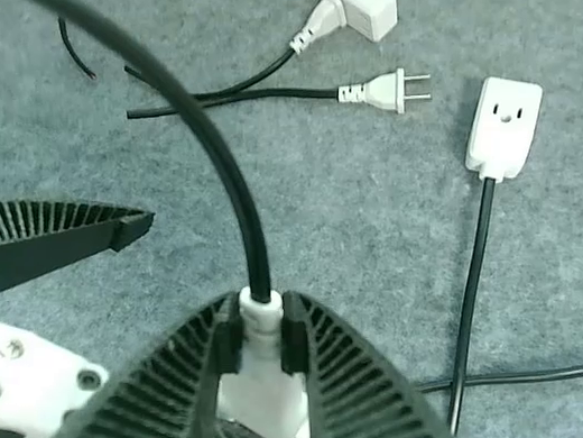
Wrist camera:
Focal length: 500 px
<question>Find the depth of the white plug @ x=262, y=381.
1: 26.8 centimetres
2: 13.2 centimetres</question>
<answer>2</answer>
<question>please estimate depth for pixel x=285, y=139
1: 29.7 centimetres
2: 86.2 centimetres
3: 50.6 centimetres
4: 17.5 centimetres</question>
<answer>1</answer>
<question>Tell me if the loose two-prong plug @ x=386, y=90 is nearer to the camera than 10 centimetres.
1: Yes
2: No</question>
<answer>2</answer>
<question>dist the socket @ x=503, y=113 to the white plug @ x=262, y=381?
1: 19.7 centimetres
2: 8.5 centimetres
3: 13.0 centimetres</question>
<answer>1</answer>
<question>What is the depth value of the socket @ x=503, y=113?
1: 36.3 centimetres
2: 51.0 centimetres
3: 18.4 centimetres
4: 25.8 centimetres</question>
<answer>4</answer>
